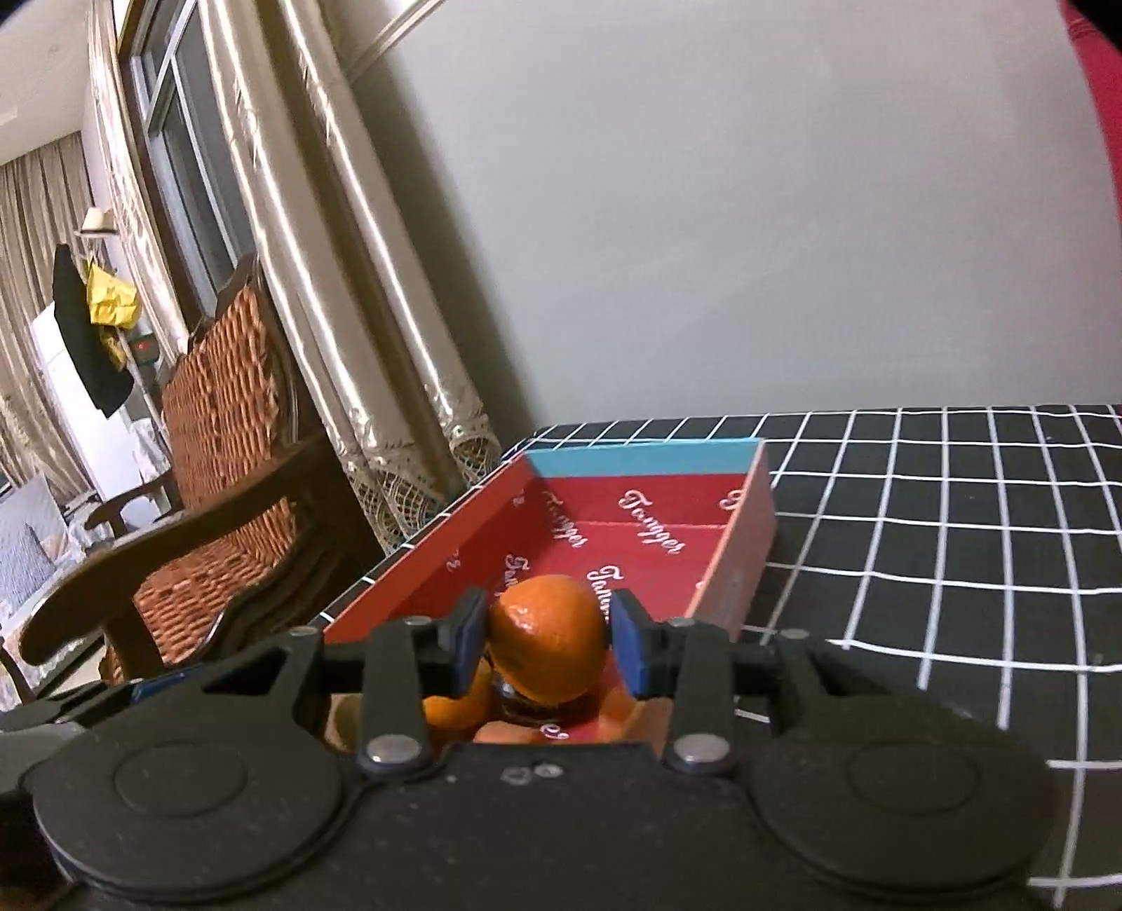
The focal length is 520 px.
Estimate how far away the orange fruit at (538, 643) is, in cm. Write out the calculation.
Physical span: about 3.0 cm
Edges: (491, 659), (604, 621)
Apparent span = sqrt((604 - 491)^2 + (659 - 621)^2) = 119 px
Distance = focal length * physical span / apparent span = 520 * 3.0 / 119 = 13.1 cm
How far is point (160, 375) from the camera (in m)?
1.862
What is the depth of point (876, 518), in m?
0.252
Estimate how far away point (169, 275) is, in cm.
140.8
